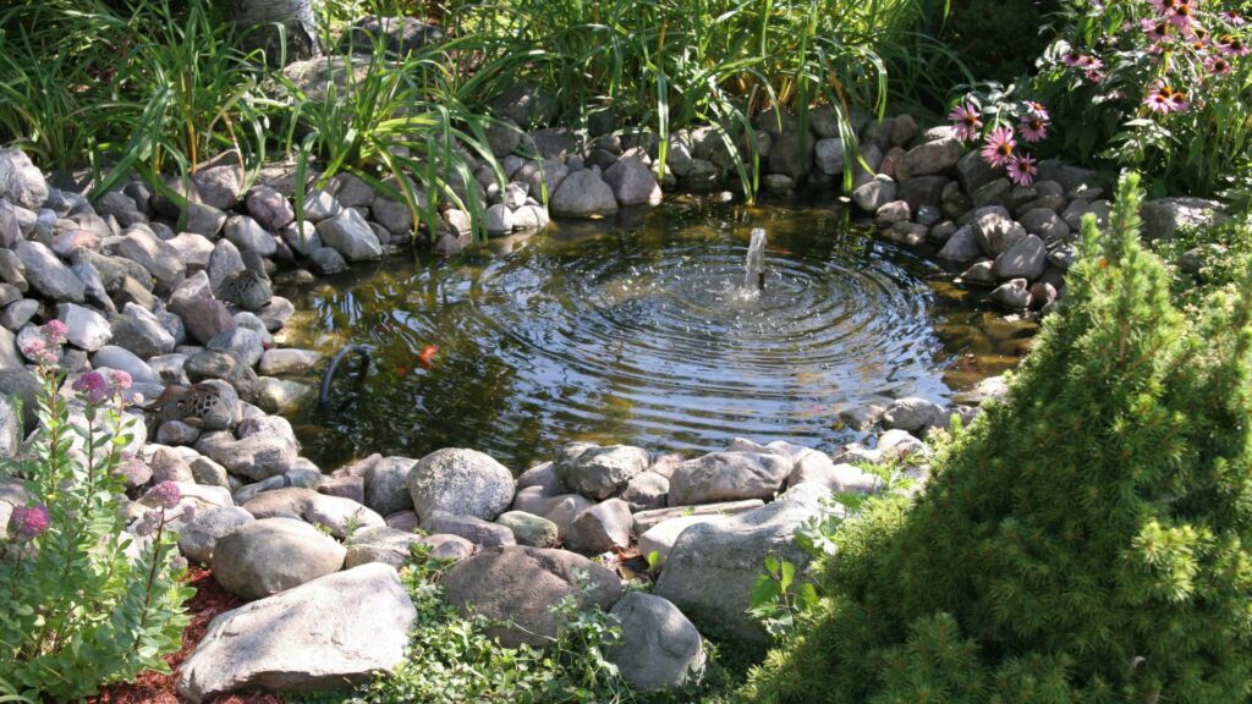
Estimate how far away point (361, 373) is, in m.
4.707
